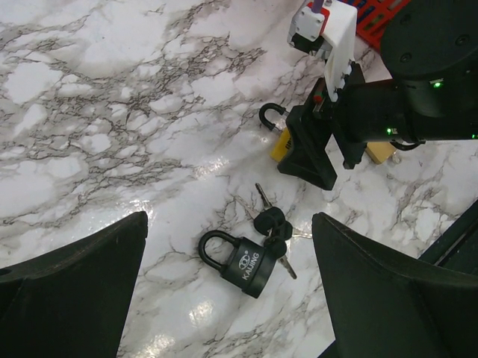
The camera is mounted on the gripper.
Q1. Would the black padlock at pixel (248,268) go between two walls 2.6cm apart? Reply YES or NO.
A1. NO

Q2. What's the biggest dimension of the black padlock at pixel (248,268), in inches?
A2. 3.5in

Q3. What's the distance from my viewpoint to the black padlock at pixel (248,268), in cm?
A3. 32.8cm

